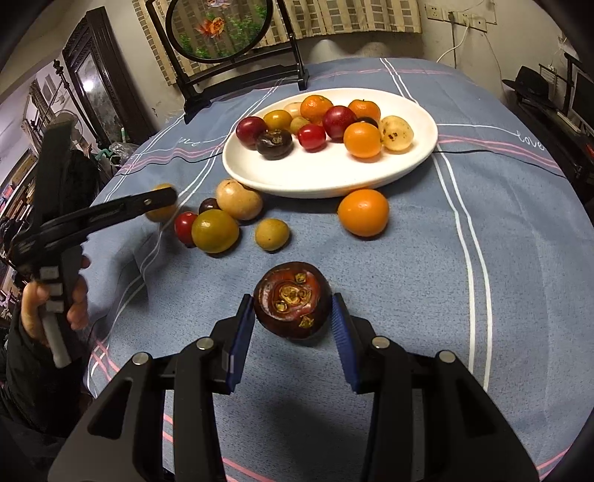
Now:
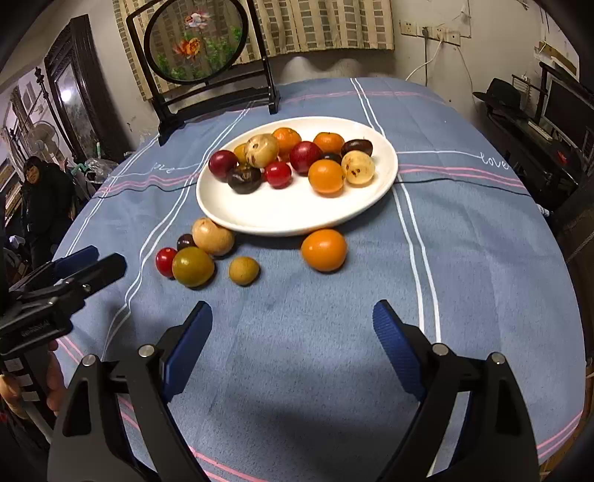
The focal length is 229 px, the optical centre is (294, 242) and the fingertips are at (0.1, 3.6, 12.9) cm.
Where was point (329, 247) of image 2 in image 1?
[370, 208]
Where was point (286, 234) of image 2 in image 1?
[321, 195]
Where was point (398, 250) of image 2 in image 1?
[443, 217]
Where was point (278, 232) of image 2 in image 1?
[312, 191]
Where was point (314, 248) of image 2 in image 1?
[353, 210]
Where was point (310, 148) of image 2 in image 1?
[344, 112]
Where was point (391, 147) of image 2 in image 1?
[428, 115]
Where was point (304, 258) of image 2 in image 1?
[341, 222]
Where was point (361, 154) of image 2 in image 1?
[397, 118]
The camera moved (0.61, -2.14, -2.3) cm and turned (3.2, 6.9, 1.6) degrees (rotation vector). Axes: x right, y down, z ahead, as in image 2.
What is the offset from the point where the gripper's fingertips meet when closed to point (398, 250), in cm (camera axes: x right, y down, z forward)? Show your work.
Same point in image 1: (443, 217)
Lens distortion: too large to triangulate
Estimated depth ≈ 19.4 cm
Right of the camera ≈ 9.5 cm
Down from the camera ≈ 0.7 cm
Offset = (right, down, depth) - fingertips = (9.5, 0.7, 19.4) - (0.1, 3.6, 12.9) = (9.4, -2.9, 6.5) cm
Would the fingertips close on that exact spot? no
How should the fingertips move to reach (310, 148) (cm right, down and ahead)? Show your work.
Same point in image 1: (344, 112)
Lens distortion: too large to triangulate
Estimated depth ≈ 25.8 cm
Right of the camera ≈ 1.9 cm
Down from the camera ≈ -11.3 cm
Offset = (right, down, depth) - fingertips = (1.9, -11.3, 25.8) - (0.1, 3.6, 12.9) = (1.8, -14.9, 12.9) cm
Would the fingertips close on that exact spot? no
